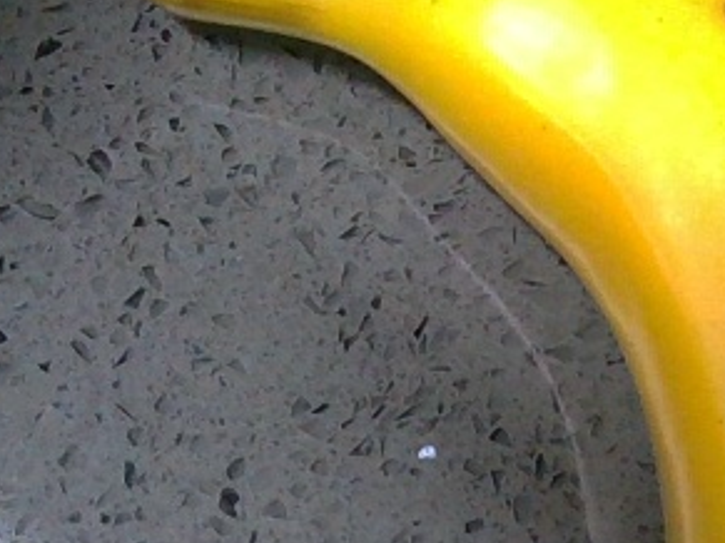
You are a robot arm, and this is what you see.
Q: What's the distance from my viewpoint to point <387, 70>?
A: about 11.3 cm
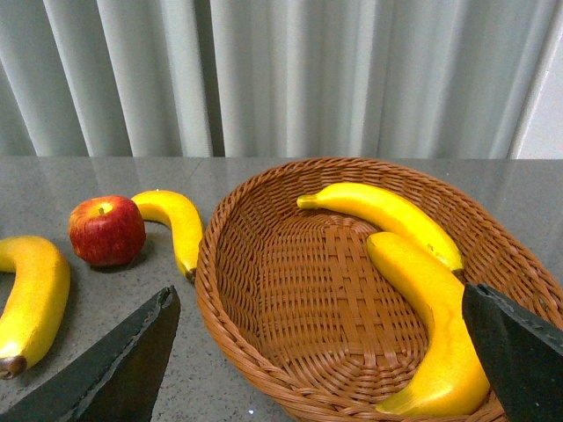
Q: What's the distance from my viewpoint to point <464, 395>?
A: about 18.7 cm
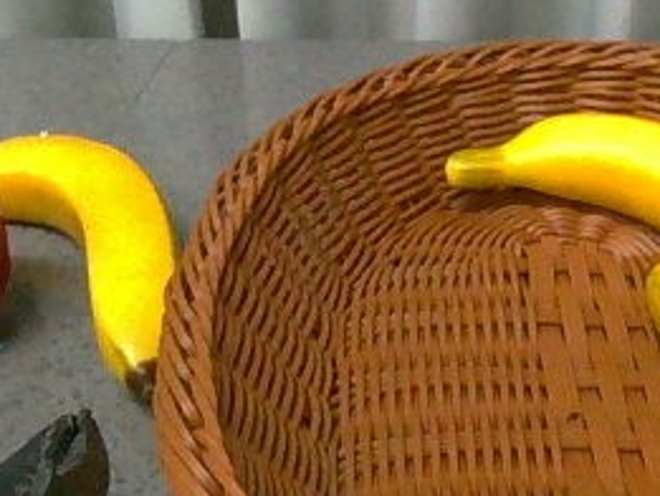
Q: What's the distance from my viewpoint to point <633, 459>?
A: about 29.7 cm
